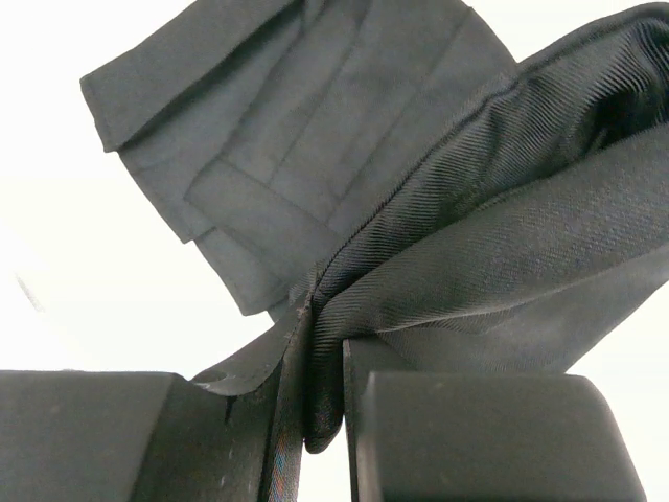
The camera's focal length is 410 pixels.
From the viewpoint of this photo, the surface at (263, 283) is 28 centimetres away.
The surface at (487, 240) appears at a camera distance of 12 centimetres.
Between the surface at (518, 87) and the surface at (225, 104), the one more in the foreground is the surface at (518, 87).
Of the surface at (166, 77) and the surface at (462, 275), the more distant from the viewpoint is the surface at (166, 77).
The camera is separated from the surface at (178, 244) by 27 centimetres.
